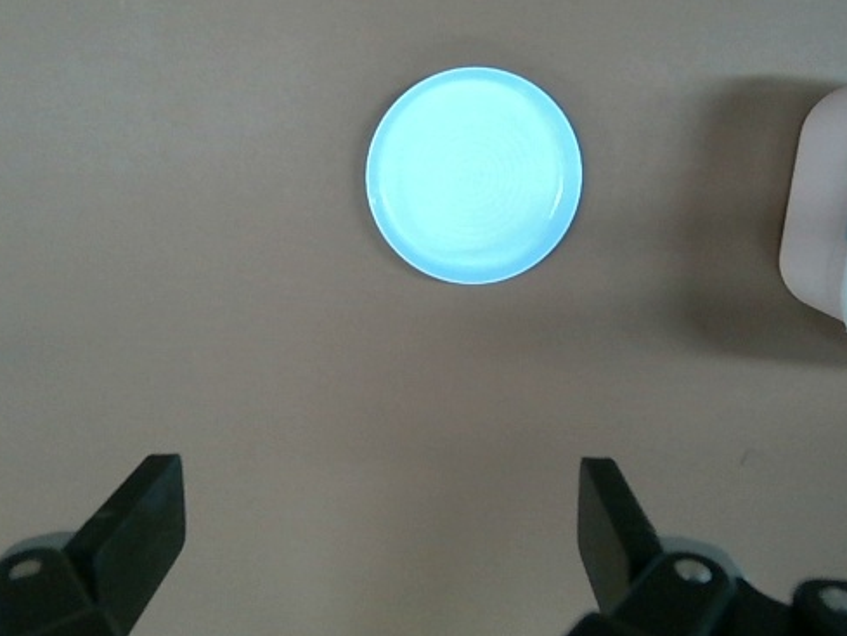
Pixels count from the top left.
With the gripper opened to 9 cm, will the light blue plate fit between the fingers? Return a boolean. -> false
